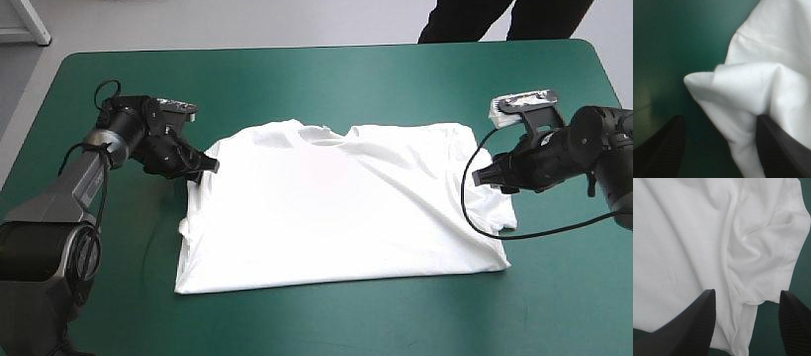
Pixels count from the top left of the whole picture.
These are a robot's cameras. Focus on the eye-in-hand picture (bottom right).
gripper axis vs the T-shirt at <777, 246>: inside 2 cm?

nope

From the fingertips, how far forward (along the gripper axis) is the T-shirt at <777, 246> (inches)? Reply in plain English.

Along the tool axis, the T-shirt at <777, 246> sits beyond the tool tip by 5.6 in.

